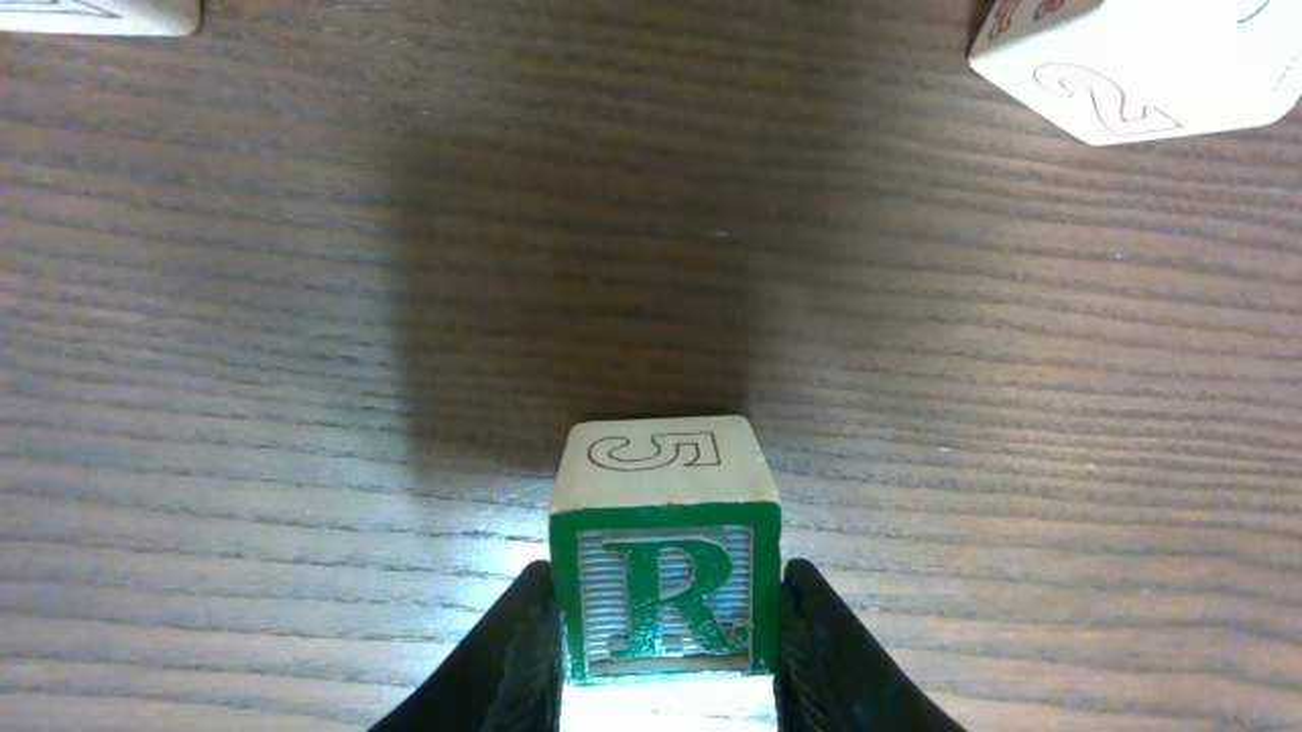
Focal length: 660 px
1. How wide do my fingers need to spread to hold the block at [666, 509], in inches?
around 1.2 in
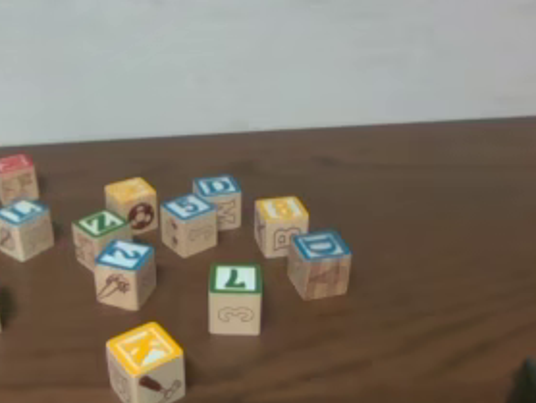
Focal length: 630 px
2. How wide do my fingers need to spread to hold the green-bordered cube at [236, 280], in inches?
around 1.2 in
